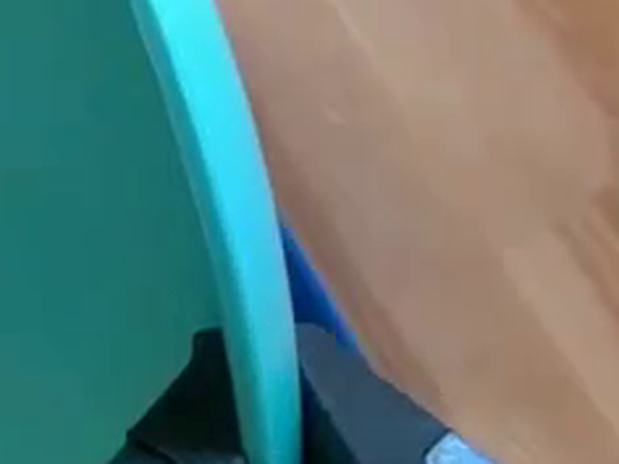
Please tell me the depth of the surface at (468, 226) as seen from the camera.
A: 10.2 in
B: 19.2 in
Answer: A
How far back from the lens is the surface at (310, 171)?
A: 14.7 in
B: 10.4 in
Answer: B
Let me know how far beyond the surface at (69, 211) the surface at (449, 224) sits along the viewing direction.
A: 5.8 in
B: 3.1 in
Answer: A
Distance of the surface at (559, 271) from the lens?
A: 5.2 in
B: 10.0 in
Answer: B
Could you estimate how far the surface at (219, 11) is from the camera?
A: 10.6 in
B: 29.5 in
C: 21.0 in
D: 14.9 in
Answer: A
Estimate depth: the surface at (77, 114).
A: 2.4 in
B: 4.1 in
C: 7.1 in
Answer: B
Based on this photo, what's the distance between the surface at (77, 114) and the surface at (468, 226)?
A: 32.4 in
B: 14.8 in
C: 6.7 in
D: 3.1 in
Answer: C
